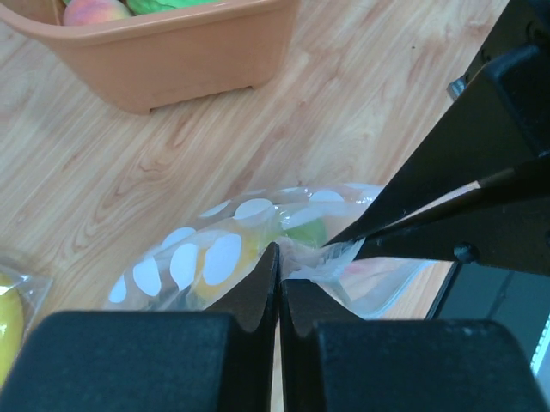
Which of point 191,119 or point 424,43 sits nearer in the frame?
point 191,119

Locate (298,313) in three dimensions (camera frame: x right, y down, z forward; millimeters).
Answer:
(4, 24, 77)

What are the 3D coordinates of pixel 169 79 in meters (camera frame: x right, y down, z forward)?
(-0.109, -0.127, 0.328)

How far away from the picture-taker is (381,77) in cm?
44.1

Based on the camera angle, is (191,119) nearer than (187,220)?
No

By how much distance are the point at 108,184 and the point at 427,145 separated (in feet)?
1.224

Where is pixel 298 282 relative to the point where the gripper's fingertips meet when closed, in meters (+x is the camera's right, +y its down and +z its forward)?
(0.006, 0.002, -0.049)

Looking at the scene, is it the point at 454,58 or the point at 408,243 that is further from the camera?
the point at 454,58

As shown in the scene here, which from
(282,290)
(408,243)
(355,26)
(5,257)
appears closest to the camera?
(282,290)

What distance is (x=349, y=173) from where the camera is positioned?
410 mm

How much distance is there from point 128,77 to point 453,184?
0.309m

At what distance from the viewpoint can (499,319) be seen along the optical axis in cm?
38.4

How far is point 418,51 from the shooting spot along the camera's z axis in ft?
1.494

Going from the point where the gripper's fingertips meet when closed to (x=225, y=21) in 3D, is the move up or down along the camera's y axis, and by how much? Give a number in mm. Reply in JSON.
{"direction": "up", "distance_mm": 170}

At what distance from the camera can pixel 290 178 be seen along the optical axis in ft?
1.318

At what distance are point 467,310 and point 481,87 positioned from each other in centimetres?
38.9

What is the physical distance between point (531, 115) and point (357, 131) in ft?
1.214

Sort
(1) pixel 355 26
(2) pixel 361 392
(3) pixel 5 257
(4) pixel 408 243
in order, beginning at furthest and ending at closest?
(1) pixel 355 26 → (3) pixel 5 257 → (4) pixel 408 243 → (2) pixel 361 392

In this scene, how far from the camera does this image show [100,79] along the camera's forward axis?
30.8cm

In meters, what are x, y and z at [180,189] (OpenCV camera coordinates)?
(-0.115, -0.022, 0.388)

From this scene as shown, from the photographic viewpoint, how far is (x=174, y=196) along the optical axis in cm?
38.5

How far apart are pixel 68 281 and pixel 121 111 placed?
203 mm

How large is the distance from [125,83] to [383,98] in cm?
30.7

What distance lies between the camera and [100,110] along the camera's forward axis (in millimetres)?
398

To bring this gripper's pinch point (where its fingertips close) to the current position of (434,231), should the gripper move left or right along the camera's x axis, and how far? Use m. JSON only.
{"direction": "right", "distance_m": 0.050}

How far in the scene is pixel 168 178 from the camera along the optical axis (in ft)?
1.276

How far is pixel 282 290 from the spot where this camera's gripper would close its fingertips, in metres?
0.053
